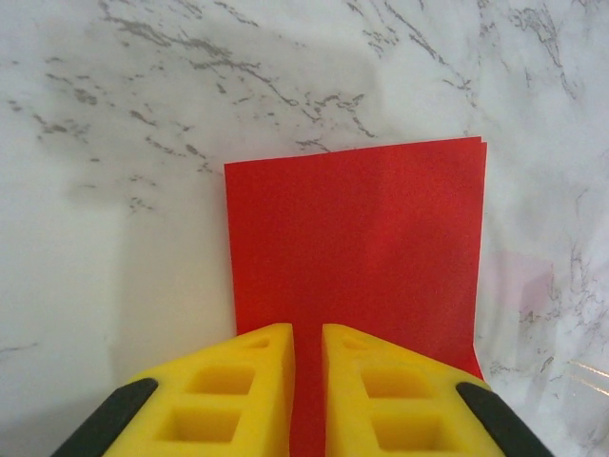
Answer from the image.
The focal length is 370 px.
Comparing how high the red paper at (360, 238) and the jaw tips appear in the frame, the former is higher.
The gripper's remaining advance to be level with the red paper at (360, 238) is 1.8 cm.
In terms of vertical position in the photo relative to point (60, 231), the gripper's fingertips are further down.
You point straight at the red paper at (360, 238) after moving 1.4 cm to the right and 2.0 cm up.
